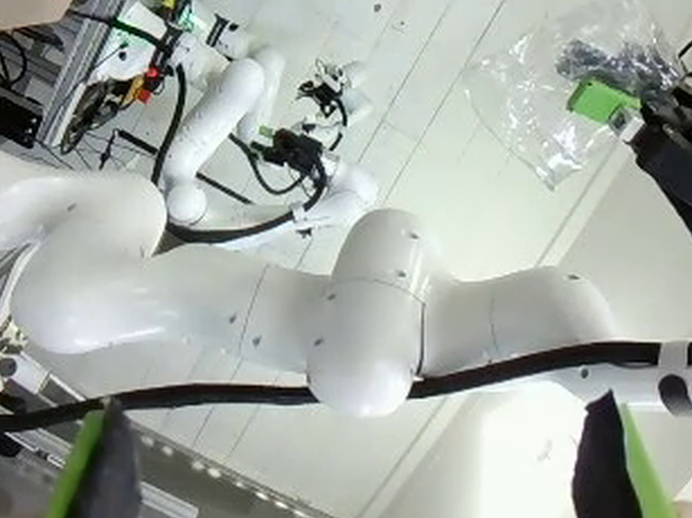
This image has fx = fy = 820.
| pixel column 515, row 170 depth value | 3.71m |
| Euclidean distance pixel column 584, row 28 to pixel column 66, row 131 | 1.77m |
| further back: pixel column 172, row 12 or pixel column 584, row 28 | pixel column 172, row 12 |
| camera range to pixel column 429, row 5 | 3.48m |
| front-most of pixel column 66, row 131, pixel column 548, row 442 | pixel column 66, row 131 |
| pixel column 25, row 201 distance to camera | 0.83m |
